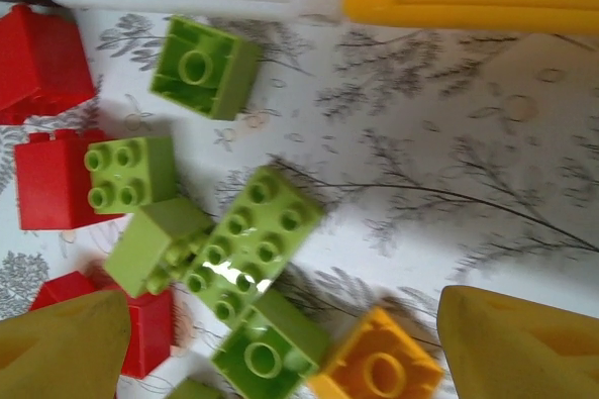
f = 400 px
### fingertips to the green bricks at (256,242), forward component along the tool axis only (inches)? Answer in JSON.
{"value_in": 2.3}

